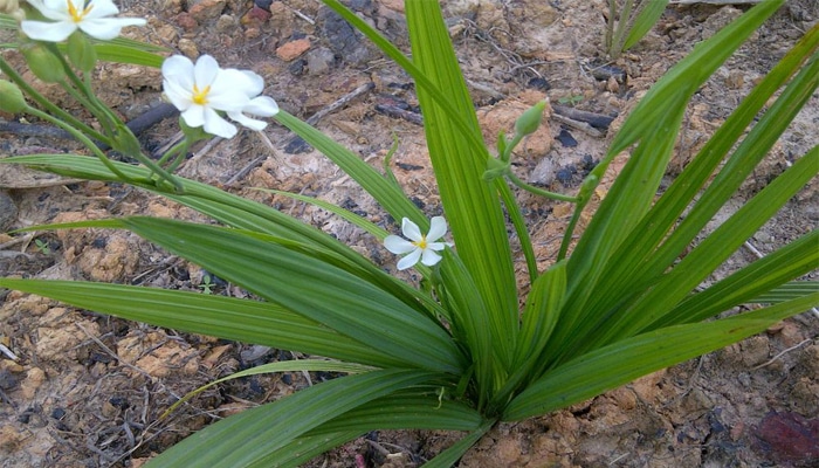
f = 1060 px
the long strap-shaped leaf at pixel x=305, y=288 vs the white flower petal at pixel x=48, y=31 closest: The white flower petal
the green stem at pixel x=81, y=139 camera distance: 37 centimetres
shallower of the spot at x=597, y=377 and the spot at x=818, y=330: The spot at x=597, y=377
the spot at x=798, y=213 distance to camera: 64 centimetres
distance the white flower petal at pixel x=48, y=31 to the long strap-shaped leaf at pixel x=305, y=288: 14 centimetres
